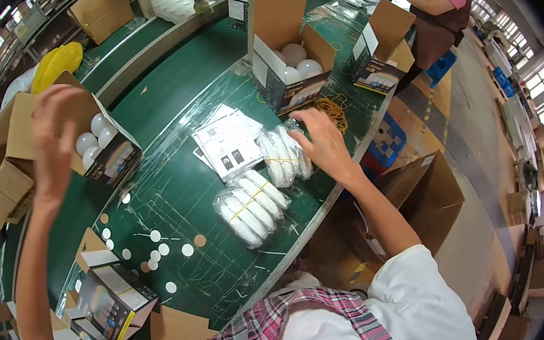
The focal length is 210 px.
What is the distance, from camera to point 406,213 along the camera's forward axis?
904 mm

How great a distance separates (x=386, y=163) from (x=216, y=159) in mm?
677

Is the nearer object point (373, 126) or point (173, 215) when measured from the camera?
point (173, 215)

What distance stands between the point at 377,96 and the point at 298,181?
37.6 cm

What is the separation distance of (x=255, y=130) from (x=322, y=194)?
204 millimetres

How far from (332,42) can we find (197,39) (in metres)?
0.450

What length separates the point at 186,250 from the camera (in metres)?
0.380

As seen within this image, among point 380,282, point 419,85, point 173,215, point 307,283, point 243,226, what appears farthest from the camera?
point 419,85

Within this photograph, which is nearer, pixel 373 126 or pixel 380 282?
pixel 380 282

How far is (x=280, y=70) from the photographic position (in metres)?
0.347

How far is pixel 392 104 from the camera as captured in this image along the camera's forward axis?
1.384m

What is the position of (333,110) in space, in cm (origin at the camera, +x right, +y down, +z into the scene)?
(15.8, -15.3, 49.4)

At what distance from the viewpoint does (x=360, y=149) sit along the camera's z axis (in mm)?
480

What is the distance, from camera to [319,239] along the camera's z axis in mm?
1083

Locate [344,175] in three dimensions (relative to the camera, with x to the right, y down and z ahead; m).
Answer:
(0.116, 0.008, 0.316)

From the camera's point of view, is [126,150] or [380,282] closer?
[380,282]

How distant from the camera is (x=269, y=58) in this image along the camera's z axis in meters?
0.354

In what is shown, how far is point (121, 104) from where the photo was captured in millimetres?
459

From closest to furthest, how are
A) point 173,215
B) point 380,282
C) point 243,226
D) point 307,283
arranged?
point 380,282 < point 243,226 < point 173,215 < point 307,283

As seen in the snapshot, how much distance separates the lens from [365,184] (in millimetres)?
319

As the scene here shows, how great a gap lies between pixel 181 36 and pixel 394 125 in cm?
94.3

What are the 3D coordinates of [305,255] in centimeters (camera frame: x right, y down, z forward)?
(18.9, 47.3, 107.7)

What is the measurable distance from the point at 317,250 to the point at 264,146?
0.890 meters
